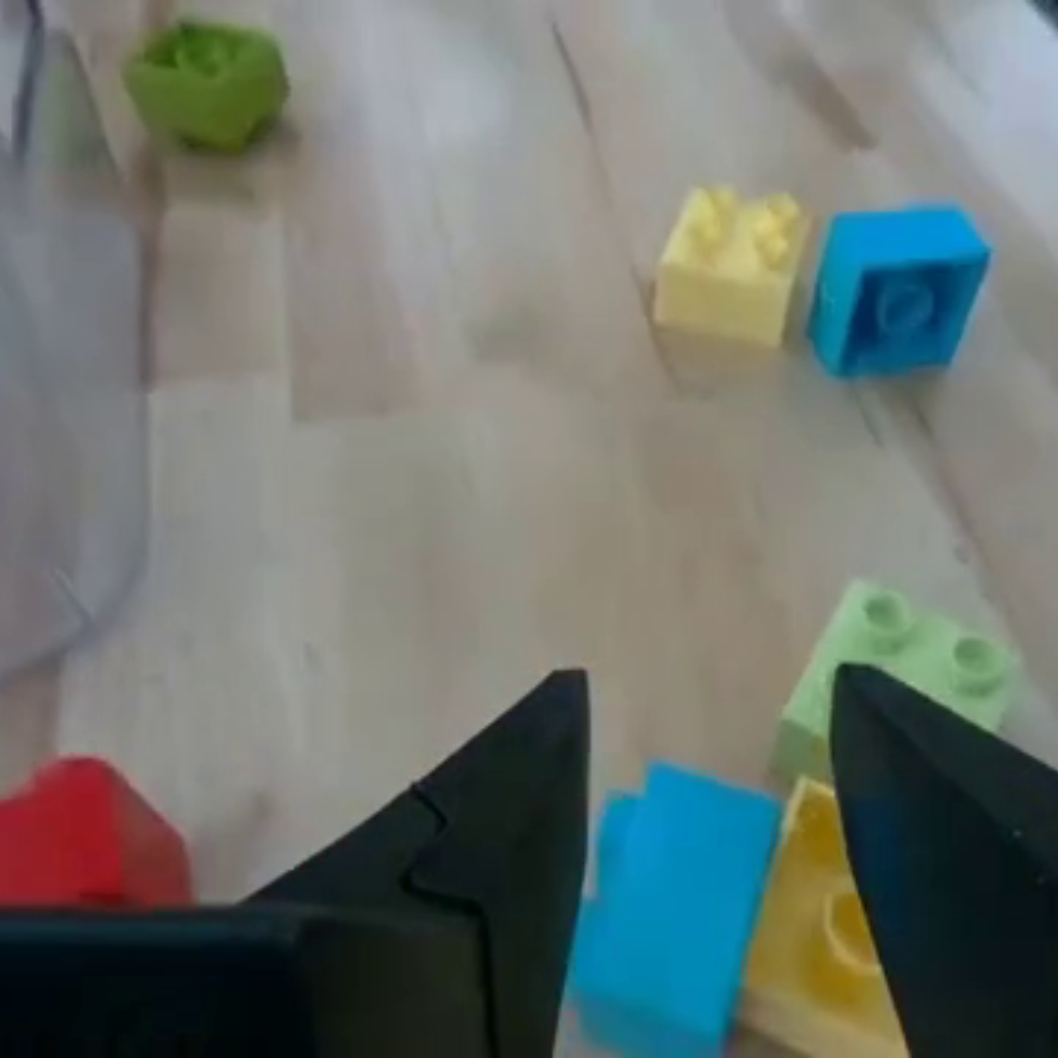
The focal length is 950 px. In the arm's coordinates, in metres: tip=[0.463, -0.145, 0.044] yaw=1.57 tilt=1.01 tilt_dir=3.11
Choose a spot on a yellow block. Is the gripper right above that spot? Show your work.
Yellow block: at (815, 938)
Spot straight below the gripper: (696, 800)
Error right in the picture ≈ 0.017 m
Error up in the picture ≈ -0.015 m
Picture right, in the arm's axes = (cos(yaw), sin(yaw)) = (cos(1.57), sin(1.57)) = (0.001, 1.000)
Picture up, in the arm's axes = (-sin(yaw), cos(yaw)) = (-1.000, 0.001)
Move = error right * picture right + error up * picture up = 0.017 * (0.001, 1.000) + (-0.015) * (-1.000, 0.001) = (0.015, 0.017) m
Goal = tip + move = (0.463, -0.145) + (0.015, 0.017) = (0.478, -0.128) m
Length of the move = sqrt(0.015^2 + 0.017^2) = 0.023 m
Lined up (within 0.02 m)? 0.023 >= 0.02, so no
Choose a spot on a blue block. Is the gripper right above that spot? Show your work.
Blue block: at (668, 903)
Spot straight below the gripper: (696, 800)
Error right in the picture ≈ -0.004 m
Error up in the picture ≈ -0.014 m
Picture right, in the arm's axes = (cos(yaw), sin(yaw)) = (cos(1.57), sin(1.57)) = (0.001, 1.000)
Picture up, in the arm's axes = (-sin(yaw), cos(yaw)) = (-1.000, 0.001)
Move = error right * picture right + error up * picture up = -0.004 * (0.001, 1.000) + (-0.014) * (-1.000, 0.001) = (0.014, -0.004) m
Goal = tip + move = (0.463, -0.145) + (0.014, -0.004) = (0.477, -0.149) m
Length of the move = sqrt(0.014^2 + (-0.004)^2) = 0.015 m
Lined up (within 0.02 m)? 0.015 < 0.02, so yes
